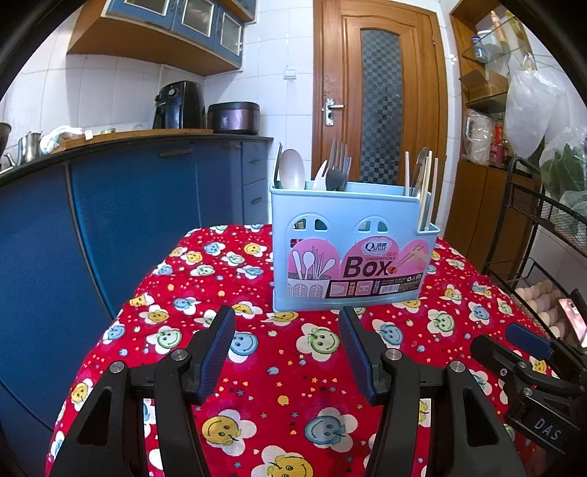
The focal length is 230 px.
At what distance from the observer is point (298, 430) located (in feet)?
0.410

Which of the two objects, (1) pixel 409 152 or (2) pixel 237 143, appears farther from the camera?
(1) pixel 409 152

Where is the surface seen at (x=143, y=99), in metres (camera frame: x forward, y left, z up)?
(0.802, 0.763, 0.793)

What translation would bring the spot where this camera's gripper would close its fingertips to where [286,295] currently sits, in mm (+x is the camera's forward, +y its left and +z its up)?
(109, 3, -12)

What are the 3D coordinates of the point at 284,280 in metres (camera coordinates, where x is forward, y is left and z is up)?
(0.231, 0.004, -0.029)

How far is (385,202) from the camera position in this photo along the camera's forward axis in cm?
19.2

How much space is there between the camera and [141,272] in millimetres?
539

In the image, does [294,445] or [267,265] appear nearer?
[294,445]

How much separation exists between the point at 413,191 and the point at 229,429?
0.307 metres

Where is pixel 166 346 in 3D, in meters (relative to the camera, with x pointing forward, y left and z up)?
(0.179, 0.116, -0.090)

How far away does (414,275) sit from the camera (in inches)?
9.32

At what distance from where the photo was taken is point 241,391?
15.5 cm

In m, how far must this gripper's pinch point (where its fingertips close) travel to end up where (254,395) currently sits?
0.087

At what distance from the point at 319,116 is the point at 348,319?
1.384 meters

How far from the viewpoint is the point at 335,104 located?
1.131 meters

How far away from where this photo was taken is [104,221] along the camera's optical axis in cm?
39.2

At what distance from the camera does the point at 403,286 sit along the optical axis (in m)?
0.240

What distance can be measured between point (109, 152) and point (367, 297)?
578mm

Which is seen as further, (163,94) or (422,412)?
(163,94)

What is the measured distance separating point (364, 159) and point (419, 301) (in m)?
1.228

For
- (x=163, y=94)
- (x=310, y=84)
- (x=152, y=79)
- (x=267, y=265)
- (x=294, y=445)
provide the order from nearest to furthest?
1. (x=294, y=445)
2. (x=267, y=265)
3. (x=163, y=94)
4. (x=152, y=79)
5. (x=310, y=84)

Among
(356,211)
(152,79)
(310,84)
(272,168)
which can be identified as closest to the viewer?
(356,211)

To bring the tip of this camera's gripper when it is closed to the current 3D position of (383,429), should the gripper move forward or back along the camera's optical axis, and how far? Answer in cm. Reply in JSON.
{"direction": "back", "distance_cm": 8.7}

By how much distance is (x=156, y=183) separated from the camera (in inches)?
21.43

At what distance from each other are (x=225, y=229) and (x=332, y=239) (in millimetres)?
298

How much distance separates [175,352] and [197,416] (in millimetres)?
105

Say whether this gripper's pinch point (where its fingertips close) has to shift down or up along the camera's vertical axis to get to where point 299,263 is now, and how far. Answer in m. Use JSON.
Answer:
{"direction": "up", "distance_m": 0.023}
